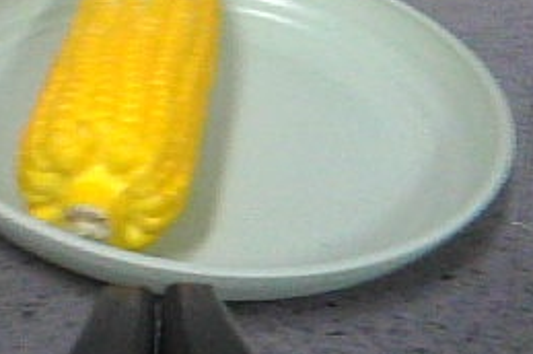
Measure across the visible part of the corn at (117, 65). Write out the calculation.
True span: about 4.5 cm
Opposite edges: (61, 49), (209, 93)
Apparent span = sqrt((209 - 61)^2 + (93 - 49)^2) = 154 px
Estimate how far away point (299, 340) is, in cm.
26.5
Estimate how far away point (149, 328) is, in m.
0.106
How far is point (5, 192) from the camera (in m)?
0.292
